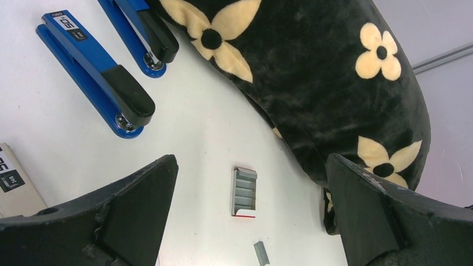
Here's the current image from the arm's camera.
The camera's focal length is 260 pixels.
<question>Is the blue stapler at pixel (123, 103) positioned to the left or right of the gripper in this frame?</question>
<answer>left</answer>
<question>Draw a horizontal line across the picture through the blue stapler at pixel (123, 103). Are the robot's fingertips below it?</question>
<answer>yes</answer>
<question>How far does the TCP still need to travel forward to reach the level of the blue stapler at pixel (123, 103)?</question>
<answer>about 10.7 centimetres</answer>
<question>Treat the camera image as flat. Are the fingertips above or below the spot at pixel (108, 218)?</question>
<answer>above</answer>
